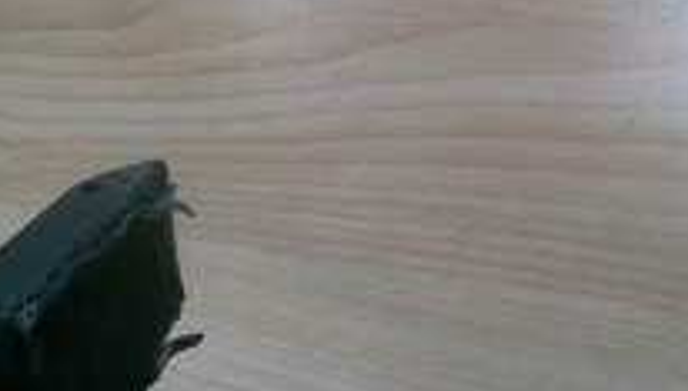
Prompt: Camera distance of the spot at pixel column 592, row 101 (cm)? Answer in a sentence.
Response: The scene depth at the spot at pixel column 592, row 101 is 16.7 centimetres.

Prompt: Would you say the spot at pixel column 192, row 132 lies more than 39 centimetres from where the camera is? Return a boolean.
Response: false

Prompt: What's the z-distance of the spot at pixel column 208, row 389 from the camera (cm)? Answer in a sentence.
Response: Relative to the camera, the spot at pixel column 208, row 389 sits at a depth of 14.2 centimetres.

